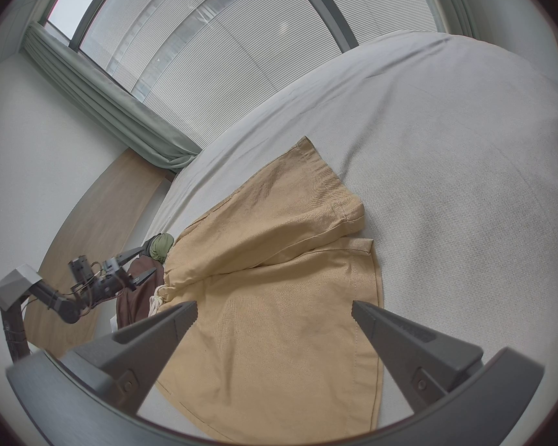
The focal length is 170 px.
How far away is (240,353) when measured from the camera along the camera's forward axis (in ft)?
0.57

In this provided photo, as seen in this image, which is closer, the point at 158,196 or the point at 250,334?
the point at 250,334

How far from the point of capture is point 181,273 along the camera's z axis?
0.859 ft

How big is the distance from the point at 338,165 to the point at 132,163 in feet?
4.74

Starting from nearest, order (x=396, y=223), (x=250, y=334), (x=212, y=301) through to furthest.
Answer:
1. (x=396, y=223)
2. (x=250, y=334)
3. (x=212, y=301)

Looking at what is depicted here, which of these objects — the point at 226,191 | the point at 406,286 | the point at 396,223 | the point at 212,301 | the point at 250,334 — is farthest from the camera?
the point at 226,191

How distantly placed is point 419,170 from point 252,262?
232 millimetres

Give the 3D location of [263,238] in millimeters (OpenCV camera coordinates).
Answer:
(-18, 19, 195)

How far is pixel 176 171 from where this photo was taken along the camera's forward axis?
4.018ft

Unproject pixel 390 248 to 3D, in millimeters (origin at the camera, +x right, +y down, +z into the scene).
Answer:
(106, 24, 142)

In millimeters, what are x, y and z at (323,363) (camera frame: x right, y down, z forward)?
(41, 128, 124)

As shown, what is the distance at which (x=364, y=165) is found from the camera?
20.6 centimetres

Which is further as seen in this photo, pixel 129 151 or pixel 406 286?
pixel 129 151

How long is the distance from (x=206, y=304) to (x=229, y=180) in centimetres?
33.2

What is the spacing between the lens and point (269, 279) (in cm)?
20.5

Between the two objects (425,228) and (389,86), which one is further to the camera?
(389,86)

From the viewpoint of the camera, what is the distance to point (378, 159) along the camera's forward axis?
0.20 m

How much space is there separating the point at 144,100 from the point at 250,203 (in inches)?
57.44

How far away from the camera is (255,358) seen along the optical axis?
0.16m

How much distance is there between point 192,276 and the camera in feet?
0.81

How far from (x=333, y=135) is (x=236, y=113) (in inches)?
42.73

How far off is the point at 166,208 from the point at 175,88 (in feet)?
2.91

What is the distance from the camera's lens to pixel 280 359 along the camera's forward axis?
0.15 m
